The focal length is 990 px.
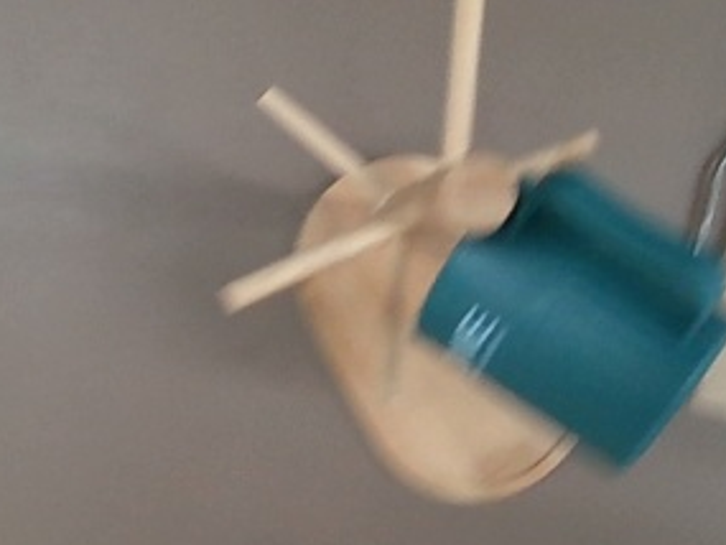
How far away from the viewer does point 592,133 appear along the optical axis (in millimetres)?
620

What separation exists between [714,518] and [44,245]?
451 mm

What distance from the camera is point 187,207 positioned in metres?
0.597

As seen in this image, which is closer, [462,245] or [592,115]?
[462,245]

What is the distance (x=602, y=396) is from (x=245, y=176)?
0.302 metres

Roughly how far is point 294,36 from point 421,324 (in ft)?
0.906

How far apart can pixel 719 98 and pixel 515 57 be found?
0.418ft

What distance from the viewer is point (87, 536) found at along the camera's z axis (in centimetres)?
59.3

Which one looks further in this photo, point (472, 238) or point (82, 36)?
point (82, 36)

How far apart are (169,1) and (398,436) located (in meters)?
0.296

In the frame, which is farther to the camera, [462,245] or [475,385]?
[475,385]

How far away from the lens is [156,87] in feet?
1.949

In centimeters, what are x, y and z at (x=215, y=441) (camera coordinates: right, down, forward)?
(-9.2, 10.5, 60.0)

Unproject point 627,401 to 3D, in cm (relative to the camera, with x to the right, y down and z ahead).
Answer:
(9.4, 4.7, 36.0)

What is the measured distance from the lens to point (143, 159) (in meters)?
0.594

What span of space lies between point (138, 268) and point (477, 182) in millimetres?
318

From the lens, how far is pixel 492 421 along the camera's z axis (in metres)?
0.607

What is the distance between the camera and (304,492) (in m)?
0.606

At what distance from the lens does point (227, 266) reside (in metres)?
0.600

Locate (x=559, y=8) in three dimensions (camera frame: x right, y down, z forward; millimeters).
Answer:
(117, -158, 617)

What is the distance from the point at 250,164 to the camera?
23.63 inches
